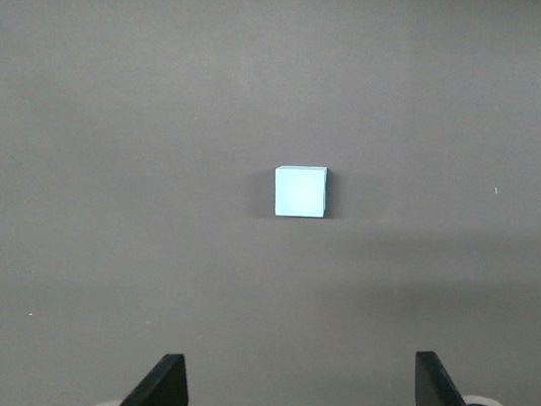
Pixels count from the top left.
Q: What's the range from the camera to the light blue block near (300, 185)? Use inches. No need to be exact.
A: From the viewpoint of this photo, the light blue block near (300, 185) is 19in away.
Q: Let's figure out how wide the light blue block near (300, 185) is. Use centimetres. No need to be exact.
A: The width of the light blue block near (300, 185) is 6cm.
